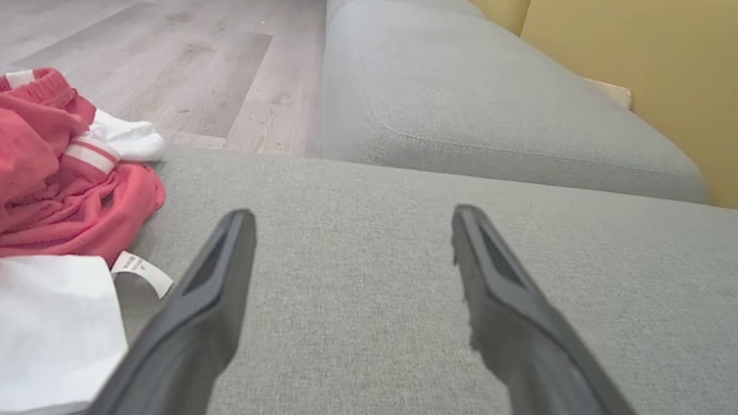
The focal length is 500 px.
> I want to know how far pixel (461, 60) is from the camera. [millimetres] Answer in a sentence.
Pixel (461, 60) lies at roughly 954 millimetres from the camera.
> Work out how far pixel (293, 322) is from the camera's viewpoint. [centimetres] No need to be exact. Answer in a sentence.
The z-distance from the camera to pixel (293, 322) is 28 centimetres.
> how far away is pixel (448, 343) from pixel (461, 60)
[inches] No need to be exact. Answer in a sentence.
The direct distance between pixel (461, 60) and pixel (448, 343) works out to 30 inches.
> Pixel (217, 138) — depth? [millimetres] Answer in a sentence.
Relative to the camera, pixel (217, 138) sits at a depth of 1313 millimetres.
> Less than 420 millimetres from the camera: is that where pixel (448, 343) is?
yep
